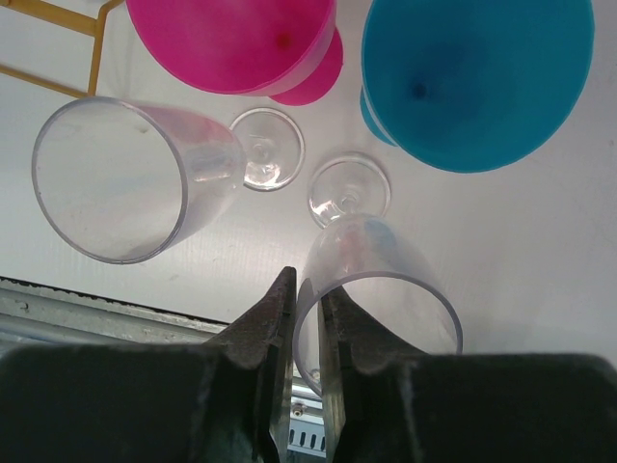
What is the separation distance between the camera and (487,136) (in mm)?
172

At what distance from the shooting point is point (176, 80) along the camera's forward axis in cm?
31.4

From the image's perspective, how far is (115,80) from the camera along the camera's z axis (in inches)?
12.61

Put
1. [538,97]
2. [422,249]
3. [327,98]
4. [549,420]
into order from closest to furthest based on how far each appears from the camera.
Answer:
[549,420]
[538,97]
[327,98]
[422,249]

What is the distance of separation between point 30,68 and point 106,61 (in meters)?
0.073

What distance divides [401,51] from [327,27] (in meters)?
0.072

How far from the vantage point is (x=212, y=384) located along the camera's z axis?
3.6 centimetres

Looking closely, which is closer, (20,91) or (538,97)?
(538,97)

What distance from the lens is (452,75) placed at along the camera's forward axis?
223mm

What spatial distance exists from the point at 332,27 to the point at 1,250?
40.3 centimetres

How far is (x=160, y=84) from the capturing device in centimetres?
31.7

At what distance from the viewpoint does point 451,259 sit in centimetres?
32.5

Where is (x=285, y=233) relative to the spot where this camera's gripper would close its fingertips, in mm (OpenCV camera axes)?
(-21, -14, 187)

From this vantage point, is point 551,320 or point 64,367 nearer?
point 64,367

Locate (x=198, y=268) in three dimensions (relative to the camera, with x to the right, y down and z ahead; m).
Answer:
(-0.107, 0.035, 0.356)

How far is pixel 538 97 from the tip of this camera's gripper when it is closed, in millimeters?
118

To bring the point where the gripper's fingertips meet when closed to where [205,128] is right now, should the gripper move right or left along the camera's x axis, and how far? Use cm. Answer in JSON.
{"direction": "left", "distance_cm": 3.9}

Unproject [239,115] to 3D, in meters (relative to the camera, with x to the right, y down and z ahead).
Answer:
(-0.060, -0.097, 0.315)

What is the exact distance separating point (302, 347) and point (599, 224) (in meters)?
0.302

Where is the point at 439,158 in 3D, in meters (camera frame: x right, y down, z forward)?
(0.051, -0.029, 0.151)

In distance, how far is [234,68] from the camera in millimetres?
203

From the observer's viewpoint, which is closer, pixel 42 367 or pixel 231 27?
pixel 42 367

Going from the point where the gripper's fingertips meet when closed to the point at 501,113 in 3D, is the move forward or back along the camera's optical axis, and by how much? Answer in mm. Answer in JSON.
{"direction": "forward", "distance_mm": 26}

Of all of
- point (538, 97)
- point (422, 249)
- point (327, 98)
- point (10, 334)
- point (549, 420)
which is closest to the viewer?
point (549, 420)

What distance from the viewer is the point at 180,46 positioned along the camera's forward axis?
166 mm

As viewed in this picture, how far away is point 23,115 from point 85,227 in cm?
29.9

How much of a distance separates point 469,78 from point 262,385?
216mm
